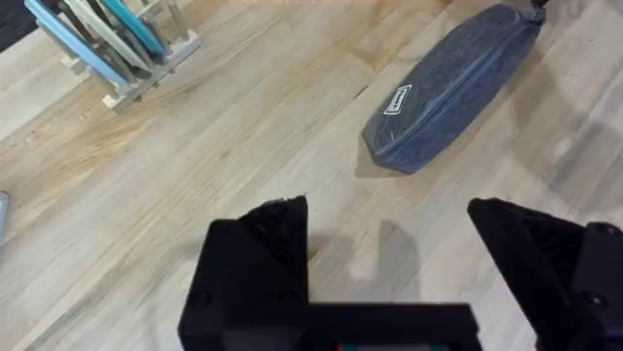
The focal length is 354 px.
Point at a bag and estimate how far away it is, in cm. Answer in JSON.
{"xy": [453, 88], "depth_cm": 33.0}
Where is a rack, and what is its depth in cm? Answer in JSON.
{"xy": [165, 69], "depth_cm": 40.0}
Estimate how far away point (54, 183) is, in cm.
36.3
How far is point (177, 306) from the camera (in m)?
0.345
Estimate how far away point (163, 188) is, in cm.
37.3
